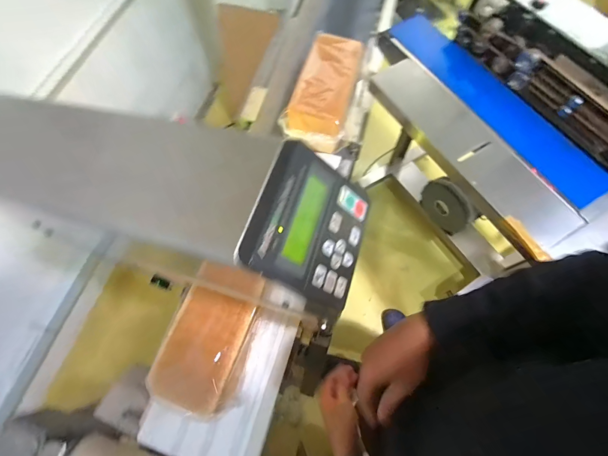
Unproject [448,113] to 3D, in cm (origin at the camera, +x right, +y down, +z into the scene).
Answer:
(39.8, -31.6, 81.6)

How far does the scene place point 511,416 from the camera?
0.948ft

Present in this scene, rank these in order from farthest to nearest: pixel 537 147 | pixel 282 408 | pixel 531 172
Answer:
pixel 282 408, pixel 537 147, pixel 531 172

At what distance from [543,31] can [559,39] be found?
4.3 centimetres

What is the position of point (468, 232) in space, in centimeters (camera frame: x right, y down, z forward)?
(72.6, 2.2, 130.9)

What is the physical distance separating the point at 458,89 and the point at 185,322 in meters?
1.006

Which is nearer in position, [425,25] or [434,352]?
[434,352]

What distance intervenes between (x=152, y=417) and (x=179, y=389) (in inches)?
5.07

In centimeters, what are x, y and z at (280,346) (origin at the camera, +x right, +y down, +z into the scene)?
(-5.3, 26.2, 65.3)

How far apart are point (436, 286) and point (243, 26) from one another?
147.3 cm

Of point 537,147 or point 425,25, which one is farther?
point 425,25

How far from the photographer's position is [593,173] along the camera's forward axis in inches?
28.95

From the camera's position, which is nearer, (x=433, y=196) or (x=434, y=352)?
(x=434, y=352)

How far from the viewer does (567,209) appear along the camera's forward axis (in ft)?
2.248

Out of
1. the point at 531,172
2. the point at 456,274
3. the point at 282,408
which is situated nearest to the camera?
the point at 531,172

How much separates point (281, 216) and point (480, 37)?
912 mm

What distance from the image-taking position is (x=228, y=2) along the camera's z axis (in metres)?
1.253

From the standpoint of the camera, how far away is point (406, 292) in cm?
136.0

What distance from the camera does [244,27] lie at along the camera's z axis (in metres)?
1.339

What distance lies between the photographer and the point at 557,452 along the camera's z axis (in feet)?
0.862

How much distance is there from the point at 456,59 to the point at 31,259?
164.4cm

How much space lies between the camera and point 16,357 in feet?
3.664

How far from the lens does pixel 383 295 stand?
1367mm
